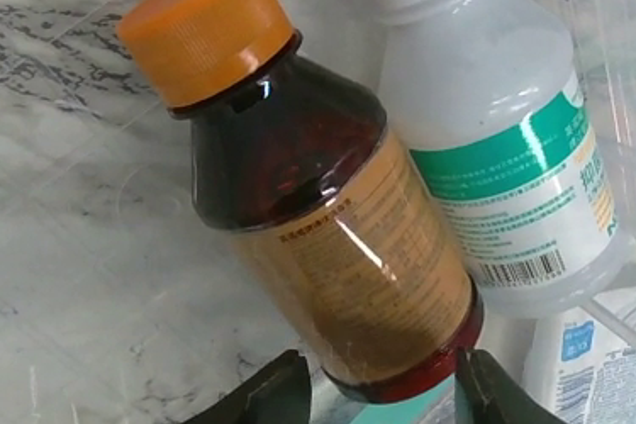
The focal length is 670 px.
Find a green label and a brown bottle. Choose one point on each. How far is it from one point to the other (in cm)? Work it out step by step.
Green label: pixel (487, 168), depth ≈ 14.2 cm
Brown bottle: pixel (314, 190), depth ≈ 12.5 cm
Difference in the image plane ≈ 3.5 cm
Depth difference = 14.2 − 12.5 = 1.7 cm
Distance = √(difference in the image plane² + depth difference²) = √(3.5² + 1.7²) = 3.9 cm
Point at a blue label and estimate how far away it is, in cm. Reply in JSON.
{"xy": [579, 338], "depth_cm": 20.7}
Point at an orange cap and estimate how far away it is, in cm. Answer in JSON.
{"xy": [216, 24], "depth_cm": 11.3}
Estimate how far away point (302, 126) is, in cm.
12.3
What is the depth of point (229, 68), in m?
0.116
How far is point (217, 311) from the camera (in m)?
0.177
